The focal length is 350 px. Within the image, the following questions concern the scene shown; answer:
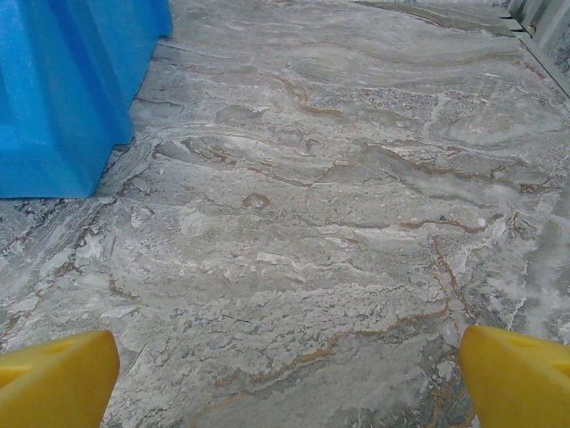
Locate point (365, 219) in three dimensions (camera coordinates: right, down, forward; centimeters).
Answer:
(4.3, 0.3, 18.8)

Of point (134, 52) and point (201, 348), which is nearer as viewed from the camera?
point (201, 348)

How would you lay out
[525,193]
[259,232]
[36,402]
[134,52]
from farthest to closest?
[134,52] > [525,193] > [259,232] > [36,402]

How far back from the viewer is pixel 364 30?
31.6 cm

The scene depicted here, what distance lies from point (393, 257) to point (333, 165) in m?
0.068

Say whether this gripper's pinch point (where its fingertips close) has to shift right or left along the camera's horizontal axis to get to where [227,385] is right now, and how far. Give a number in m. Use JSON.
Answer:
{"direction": "left", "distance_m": 0.024}

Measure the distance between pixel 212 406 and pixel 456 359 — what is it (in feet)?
0.333

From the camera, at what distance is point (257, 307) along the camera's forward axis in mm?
157

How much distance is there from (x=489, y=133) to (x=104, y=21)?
24.8 cm

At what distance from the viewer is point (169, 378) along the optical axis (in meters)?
0.138

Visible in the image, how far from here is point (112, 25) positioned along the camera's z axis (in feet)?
0.663

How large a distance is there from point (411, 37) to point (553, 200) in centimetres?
19.3

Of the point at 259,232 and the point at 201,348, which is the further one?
the point at 259,232

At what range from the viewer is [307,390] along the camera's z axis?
5.40 inches

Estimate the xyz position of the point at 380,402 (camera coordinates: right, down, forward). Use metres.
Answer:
(0.037, 0.074, 0.135)

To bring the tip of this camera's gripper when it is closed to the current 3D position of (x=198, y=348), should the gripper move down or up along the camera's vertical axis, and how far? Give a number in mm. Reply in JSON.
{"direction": "down", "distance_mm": 21}

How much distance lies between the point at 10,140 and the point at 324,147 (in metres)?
0.159

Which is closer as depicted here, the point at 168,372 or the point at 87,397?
the point at 87,397

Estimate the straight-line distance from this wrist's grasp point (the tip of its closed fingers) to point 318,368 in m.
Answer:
0.057

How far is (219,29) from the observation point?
0.311 metres

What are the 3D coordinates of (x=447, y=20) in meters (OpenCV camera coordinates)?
(0.156, -0.188, 0.334)

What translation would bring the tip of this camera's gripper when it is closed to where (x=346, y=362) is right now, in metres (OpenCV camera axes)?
(0.024, 0.026, 0.050)

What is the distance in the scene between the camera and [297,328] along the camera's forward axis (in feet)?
0.498

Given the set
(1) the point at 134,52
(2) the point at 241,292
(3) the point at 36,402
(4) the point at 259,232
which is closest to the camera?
(3) the point at 36,402

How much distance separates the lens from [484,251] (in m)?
0.178

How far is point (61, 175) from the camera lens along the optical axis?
15.5 centimetres
